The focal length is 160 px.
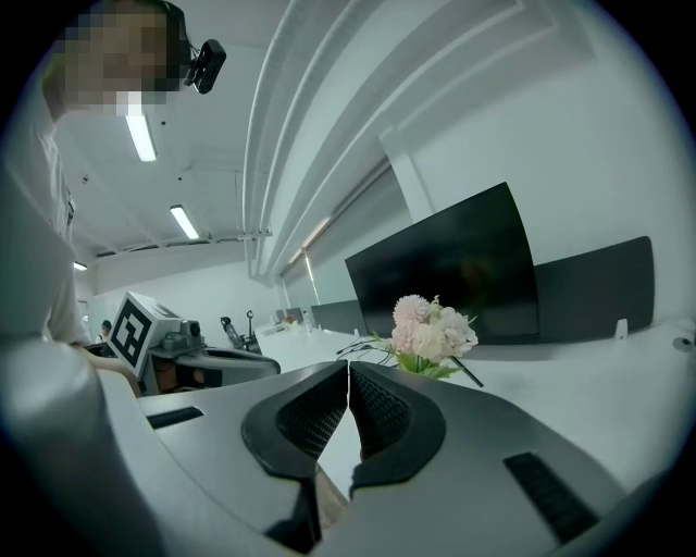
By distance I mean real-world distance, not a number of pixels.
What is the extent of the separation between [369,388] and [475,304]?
0.405m

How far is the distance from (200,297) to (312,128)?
145.95 inches

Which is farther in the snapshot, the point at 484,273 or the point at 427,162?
the point at 427,162

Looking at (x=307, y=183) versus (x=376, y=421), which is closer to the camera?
(x=376, y=421)

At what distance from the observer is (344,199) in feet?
4.172

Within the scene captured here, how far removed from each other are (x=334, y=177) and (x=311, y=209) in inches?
17.03

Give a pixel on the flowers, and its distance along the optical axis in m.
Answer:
[434,331], 0.195 m

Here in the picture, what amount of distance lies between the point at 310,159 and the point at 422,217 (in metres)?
0.889

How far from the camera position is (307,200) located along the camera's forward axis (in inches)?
55.35

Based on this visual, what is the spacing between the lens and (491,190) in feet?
0.865

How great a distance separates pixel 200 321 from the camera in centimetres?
260.7

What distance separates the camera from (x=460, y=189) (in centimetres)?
48.4

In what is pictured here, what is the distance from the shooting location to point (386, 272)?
1.817ft

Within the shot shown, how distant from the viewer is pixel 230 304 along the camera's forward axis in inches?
118.04

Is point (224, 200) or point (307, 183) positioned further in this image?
point (224, 200)

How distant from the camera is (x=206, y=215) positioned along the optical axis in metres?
2.435

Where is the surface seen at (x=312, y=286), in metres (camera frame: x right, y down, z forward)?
(-0.486, 0.124, 2.165)

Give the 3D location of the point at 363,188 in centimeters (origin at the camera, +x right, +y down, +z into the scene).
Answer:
(10.4, -62.4, 107.1)
